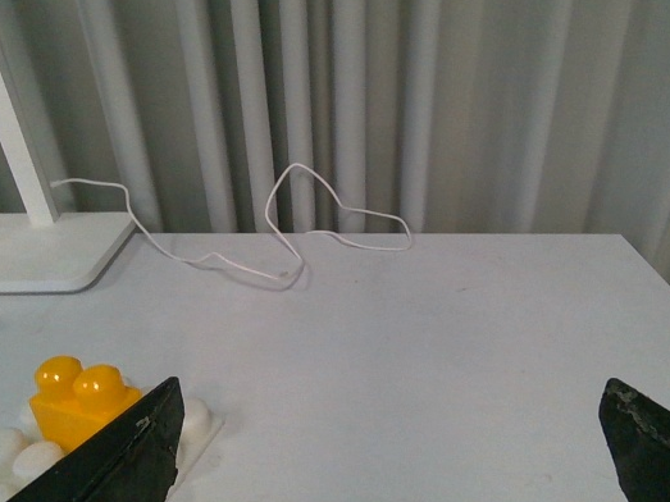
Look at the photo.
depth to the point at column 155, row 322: 459 mm
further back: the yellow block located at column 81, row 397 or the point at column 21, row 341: The point at column 21, row 341
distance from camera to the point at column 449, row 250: 563 mm
